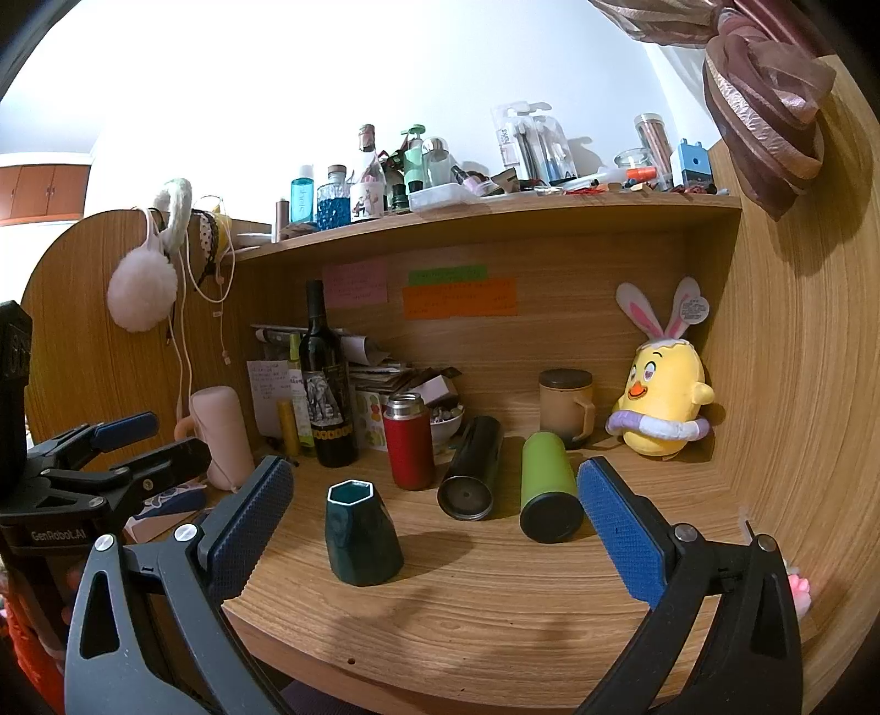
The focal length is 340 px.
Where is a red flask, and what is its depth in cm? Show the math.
Position in the image: (407, 418)
Opposite edges: (387, 443), (431, 439)
Span in pixels = √((431 - 387)² + (443 - 439)²) = 44 px
Real span ≈ 5.8 cm
Depth = focal length × real span / span in pixels = 340 × 5.8 / 44 = 44.8 cm
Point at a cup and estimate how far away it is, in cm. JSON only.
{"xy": [566, 390], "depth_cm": 48.7}
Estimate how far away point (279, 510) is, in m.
0.094
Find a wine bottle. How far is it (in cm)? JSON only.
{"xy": [322, 361], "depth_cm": 49.1}
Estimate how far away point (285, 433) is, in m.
0.559
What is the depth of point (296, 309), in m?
0.700
